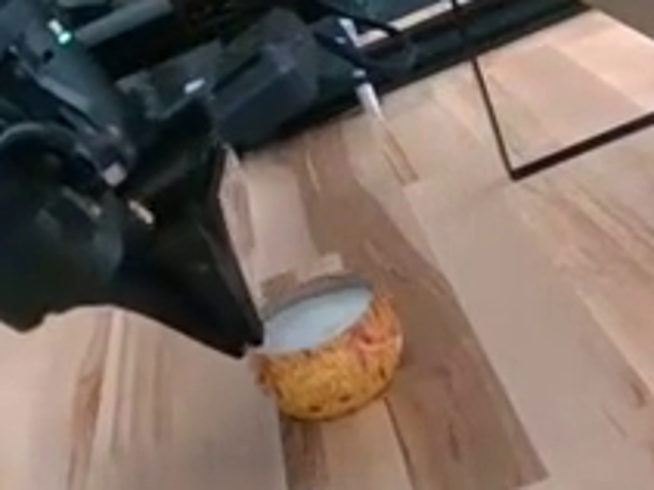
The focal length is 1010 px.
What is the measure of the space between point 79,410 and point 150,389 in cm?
4.0

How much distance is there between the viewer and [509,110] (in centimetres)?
62.2

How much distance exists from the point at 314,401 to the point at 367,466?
0.038m

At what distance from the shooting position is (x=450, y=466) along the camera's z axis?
0.346 m

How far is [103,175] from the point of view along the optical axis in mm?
317

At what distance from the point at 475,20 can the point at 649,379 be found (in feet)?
1.604

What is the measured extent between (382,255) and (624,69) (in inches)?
8.19

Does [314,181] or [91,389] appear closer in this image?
[91,389]

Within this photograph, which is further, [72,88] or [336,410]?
[336,410]

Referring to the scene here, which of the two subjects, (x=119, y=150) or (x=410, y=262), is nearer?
(x=119, y=150)

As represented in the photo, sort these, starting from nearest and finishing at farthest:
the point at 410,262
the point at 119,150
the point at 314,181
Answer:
the point at 119,150, the point at 410,262, the point at 314,181

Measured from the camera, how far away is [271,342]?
15.85 inches

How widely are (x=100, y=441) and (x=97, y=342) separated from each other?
10.7cm

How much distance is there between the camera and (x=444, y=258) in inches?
19.09

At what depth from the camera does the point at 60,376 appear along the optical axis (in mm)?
532

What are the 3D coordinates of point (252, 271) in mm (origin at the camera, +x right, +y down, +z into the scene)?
(-41, 16, 557)

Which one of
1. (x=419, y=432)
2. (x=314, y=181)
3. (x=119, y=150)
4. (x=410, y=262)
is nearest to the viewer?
(x=119, y=150)

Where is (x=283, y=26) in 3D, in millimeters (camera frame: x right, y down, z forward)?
(-14, -73, 352)

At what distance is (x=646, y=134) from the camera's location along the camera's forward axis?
52.1cm

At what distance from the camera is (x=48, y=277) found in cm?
31.6

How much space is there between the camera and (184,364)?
0.492 m

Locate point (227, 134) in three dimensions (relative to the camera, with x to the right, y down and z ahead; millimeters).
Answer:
(-33, -36, 343)

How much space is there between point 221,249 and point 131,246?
3.7 cm
